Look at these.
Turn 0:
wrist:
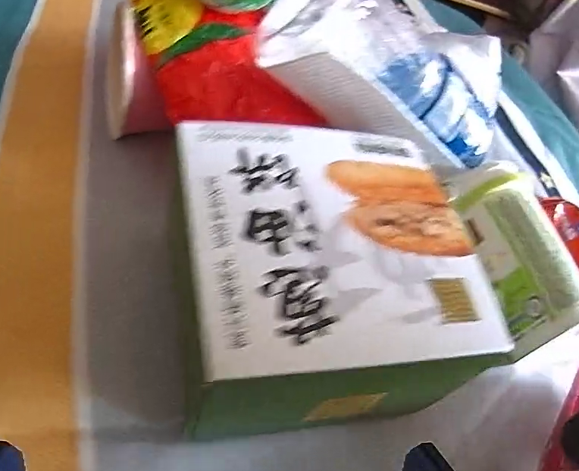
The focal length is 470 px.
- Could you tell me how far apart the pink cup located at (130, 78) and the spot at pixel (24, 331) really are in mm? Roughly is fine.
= 117
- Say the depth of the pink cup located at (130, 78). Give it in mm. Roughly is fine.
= 190
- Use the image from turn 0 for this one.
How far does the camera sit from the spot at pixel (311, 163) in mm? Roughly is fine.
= 153
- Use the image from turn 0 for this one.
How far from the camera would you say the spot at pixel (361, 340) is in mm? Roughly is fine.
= 116
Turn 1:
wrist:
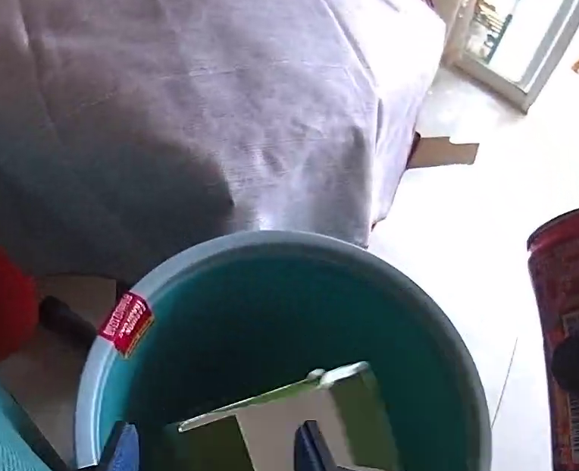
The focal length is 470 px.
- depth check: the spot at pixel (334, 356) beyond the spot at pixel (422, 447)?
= Yes.
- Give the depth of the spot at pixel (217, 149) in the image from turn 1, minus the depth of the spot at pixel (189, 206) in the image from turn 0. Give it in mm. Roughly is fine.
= 152
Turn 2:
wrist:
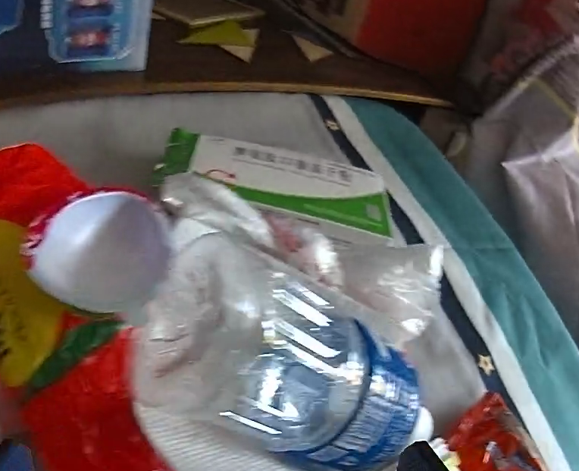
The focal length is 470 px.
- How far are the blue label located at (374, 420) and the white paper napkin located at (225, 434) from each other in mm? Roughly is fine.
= 60
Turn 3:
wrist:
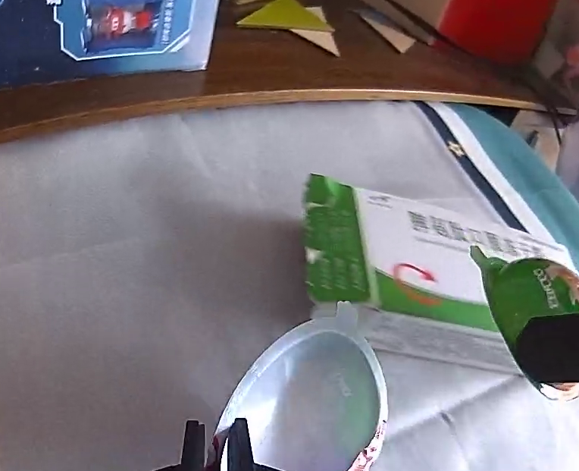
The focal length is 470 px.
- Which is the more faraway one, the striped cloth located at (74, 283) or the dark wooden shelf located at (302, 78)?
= dark wooden shelf
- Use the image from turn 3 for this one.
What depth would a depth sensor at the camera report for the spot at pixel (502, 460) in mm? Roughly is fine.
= 173
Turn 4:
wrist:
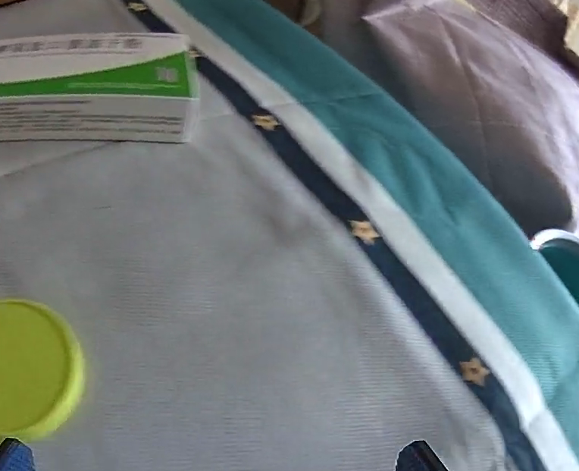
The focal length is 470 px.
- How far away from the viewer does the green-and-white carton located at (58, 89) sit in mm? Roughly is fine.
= 201
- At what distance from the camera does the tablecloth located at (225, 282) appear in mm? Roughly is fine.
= 196
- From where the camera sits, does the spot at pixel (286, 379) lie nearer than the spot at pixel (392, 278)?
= Yes.
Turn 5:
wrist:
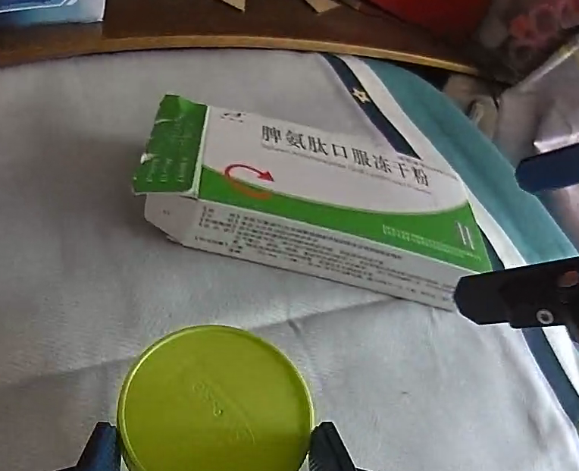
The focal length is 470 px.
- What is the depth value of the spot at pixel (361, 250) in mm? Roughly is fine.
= 186
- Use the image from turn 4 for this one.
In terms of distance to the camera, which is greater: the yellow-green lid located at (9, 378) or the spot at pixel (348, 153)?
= spot at pixel (348, 153)
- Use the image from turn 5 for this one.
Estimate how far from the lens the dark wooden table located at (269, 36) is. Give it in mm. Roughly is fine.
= 316
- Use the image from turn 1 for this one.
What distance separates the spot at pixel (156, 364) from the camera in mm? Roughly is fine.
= 291
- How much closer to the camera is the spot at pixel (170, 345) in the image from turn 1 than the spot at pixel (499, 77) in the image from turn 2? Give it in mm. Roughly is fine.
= 319
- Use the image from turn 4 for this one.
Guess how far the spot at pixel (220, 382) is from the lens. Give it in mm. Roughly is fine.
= 167
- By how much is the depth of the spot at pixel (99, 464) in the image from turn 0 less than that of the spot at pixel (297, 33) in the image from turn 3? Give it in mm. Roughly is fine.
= 216
